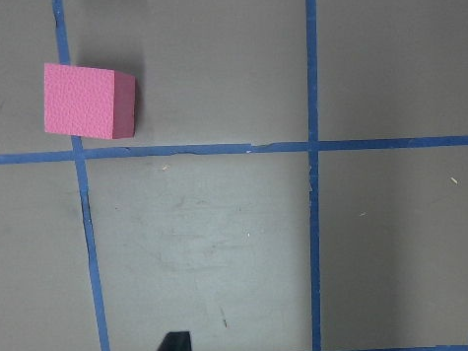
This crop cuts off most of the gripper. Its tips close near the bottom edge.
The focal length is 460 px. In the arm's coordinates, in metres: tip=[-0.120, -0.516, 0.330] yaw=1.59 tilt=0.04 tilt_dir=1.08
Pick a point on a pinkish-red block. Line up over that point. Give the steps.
Pinkish-red block: pixel (87, 101)
Where the gripper would land: (302, 190)
Error right in the picture ≈ -0.189 m
Error up in the picture ≈ 0.093 m
Picture right, in the arm's axes = (cos(yaw), sin(yaw)) = (cos(1.59), sin(1.59)) = (-0.019, 1.000)
Picture up, in the arm's axes = (-sin(yaw), cos(yaw)) = (-1.000, -0.019)
Move = error right · picture right + error up · picture up = -0.189 · (-0.019, 1.000) + 0.093 · (-1.000, -0.019) = (-0.089, -0.191) m
Goal = tip + move = (-0.120, -0.516) + (-0.089, -0.191) = (-0.209, -0.707) m
Length of the move = √((-0.089)² + (-0.191)²) = 0.211 m
Lined up before the move (within 0.02 m)? 0.211 ≥ 0.02, so no
